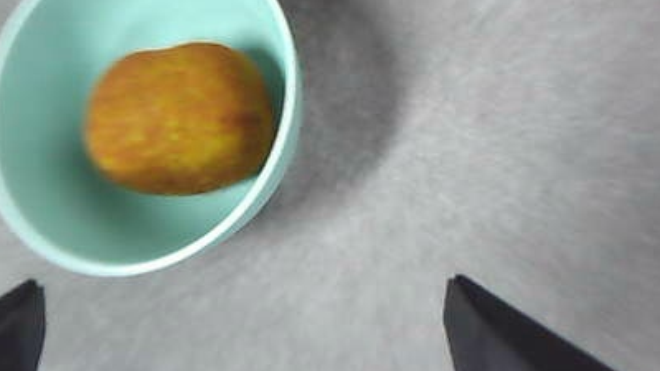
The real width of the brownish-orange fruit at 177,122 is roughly 2.7 in.
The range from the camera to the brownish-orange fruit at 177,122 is 10.1 in.
